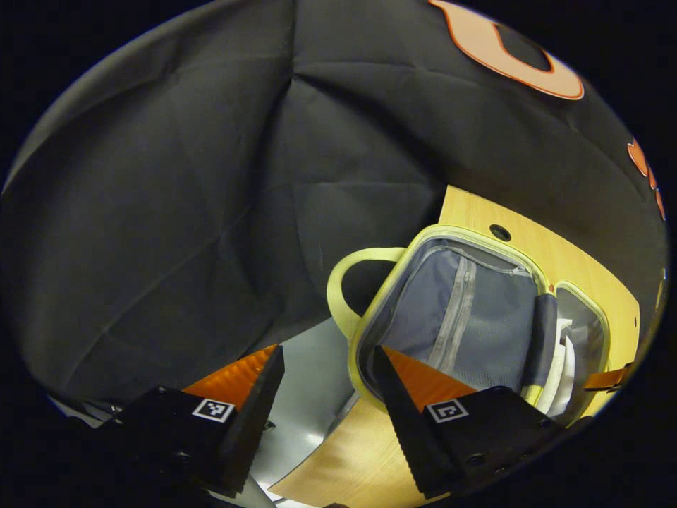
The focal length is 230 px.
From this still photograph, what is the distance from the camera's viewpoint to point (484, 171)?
432 mm

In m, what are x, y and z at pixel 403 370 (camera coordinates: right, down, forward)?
(0.037, 0.073, 0.106)

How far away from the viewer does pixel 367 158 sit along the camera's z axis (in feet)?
1.737

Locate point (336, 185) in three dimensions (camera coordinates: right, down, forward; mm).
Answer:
(-5, -212, 586)

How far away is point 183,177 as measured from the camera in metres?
0.306

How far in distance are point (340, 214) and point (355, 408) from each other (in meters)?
0.558

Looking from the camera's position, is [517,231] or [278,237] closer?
[517,231]

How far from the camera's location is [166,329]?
0.390 m

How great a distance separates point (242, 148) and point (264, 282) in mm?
461

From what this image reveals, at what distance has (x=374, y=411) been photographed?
18.8 centimetres

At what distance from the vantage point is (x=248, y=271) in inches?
23.51

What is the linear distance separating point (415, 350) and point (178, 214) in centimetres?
44.3

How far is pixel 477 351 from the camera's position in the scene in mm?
203

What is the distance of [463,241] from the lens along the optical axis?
306 mm

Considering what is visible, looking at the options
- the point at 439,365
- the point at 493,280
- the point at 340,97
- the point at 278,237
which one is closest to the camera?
the point at 439,365

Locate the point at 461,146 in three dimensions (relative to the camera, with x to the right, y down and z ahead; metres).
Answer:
(0.289, -0.284, 0.413)

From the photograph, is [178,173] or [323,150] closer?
[178,173]

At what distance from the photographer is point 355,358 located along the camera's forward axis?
7.35 inches

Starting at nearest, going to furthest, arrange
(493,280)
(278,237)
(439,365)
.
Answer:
(439,365), (493,280), (278,237)

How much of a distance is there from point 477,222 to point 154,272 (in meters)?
0.692

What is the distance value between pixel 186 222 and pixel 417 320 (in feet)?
1.406

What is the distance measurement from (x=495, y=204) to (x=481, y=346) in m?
0.464

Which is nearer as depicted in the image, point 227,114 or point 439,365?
point 439,365
